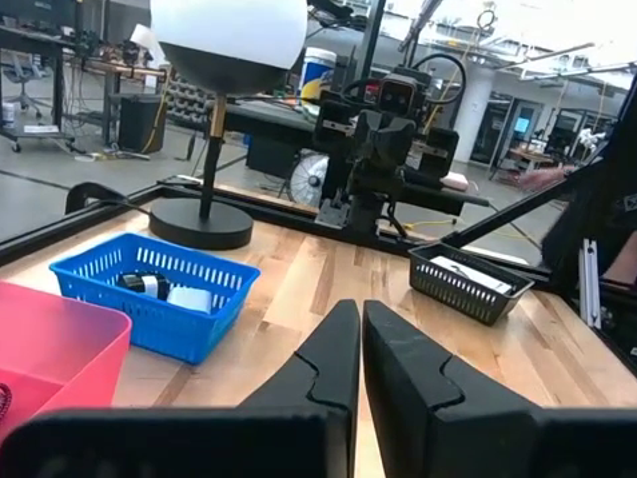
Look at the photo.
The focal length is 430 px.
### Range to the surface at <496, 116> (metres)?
3.80 metres

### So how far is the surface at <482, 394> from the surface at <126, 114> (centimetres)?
373 centimetres

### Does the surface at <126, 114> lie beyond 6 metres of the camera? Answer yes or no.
no

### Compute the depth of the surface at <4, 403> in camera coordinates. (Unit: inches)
12 inches

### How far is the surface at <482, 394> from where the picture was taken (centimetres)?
6 centimetres

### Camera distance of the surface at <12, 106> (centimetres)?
322 centimetres

